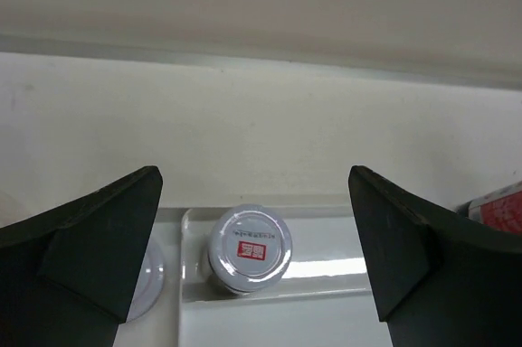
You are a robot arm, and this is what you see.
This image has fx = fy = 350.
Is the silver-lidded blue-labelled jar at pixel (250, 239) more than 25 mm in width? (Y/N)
Y
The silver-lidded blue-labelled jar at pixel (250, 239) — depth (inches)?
10.1
